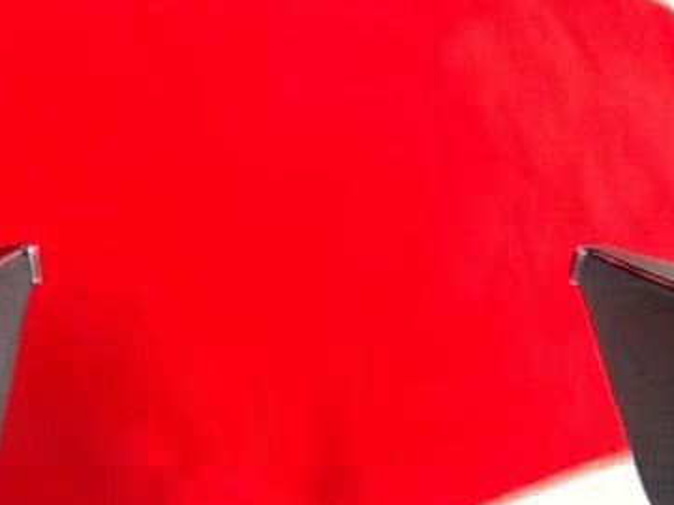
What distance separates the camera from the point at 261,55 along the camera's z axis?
19.7 centimetres

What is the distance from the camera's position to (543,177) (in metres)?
0.208

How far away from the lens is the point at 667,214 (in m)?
0.217

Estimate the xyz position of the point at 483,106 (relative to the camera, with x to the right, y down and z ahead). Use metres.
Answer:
(0.041, -0.042, 0.211)

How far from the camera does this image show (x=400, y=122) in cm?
20.0

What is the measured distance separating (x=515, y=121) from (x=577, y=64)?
3.8 cm

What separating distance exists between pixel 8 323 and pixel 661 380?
76 millimetres

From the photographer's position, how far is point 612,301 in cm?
9.9

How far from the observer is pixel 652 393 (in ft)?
0.288

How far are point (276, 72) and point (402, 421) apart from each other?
0.096 metres

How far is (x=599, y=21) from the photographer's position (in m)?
0.246

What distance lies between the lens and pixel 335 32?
20.8 cm

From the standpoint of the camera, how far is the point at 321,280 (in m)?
0.170

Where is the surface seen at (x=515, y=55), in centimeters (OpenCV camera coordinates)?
(5.4, -6.0, 22.4)

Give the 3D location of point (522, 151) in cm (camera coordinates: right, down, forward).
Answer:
(5.2, -2.9, 20.9)

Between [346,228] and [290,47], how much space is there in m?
0.057
